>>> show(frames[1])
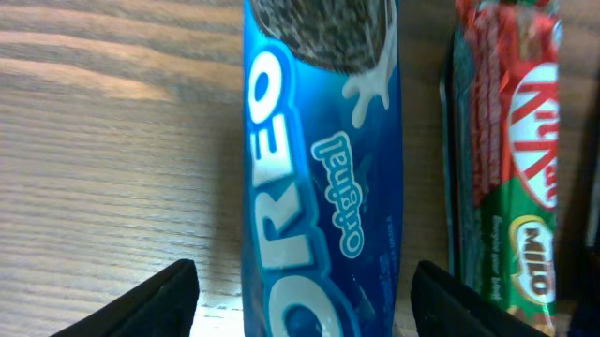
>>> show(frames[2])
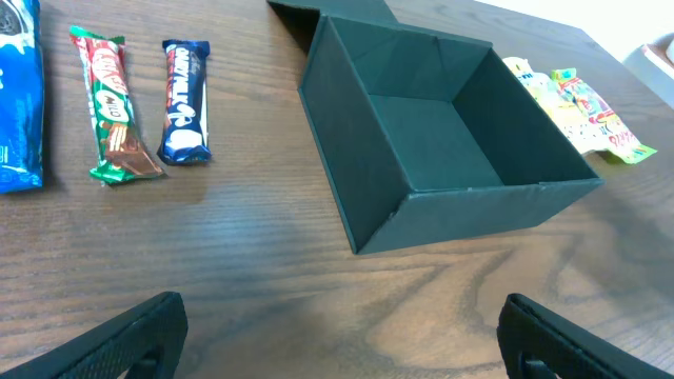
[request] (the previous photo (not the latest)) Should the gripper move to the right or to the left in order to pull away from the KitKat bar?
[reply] left
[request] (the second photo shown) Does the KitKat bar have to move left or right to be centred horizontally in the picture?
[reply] right
